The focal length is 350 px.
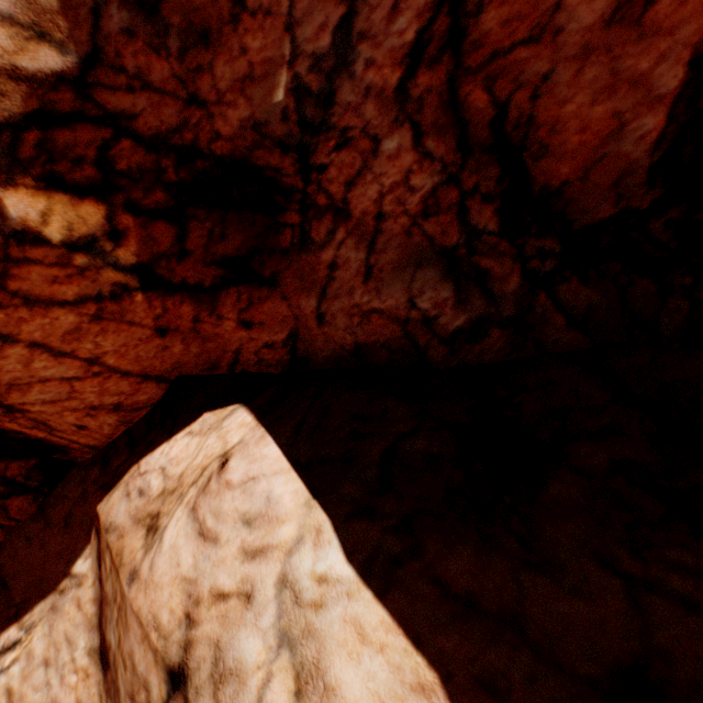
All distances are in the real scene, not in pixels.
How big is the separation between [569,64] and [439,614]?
5270mm

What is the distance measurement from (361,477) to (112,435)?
4.67m

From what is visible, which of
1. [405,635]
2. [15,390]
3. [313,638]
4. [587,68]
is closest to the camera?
[405,635]

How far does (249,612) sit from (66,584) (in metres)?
4.06

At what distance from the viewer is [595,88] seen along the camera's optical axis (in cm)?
362

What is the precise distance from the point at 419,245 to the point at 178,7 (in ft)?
11.9

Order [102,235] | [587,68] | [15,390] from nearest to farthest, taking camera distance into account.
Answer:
[587,68]
[102,235]
[15,390]

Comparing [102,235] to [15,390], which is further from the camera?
[15,390]

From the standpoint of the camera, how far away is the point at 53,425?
5.40 metres

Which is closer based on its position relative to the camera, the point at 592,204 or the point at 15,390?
the point at 592,204

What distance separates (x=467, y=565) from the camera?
278 cm

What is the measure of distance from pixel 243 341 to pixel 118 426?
2.64 metres

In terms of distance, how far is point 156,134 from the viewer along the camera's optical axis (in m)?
4.16

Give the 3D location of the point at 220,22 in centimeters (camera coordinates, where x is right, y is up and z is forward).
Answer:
(-143, 358, 383)

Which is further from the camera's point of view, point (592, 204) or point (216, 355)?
point (216, 355)

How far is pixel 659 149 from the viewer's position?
3.80 metres

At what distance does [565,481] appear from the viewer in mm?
3178

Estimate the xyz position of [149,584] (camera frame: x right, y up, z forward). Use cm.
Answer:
(-217, -252, 379)

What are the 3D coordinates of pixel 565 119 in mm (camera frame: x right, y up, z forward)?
(2295, 2495, 3775)

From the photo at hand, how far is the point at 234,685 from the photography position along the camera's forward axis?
2938 mm

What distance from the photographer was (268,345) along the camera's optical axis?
530 centimetres

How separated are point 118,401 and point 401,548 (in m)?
4.76

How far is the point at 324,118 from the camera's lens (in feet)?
13.7
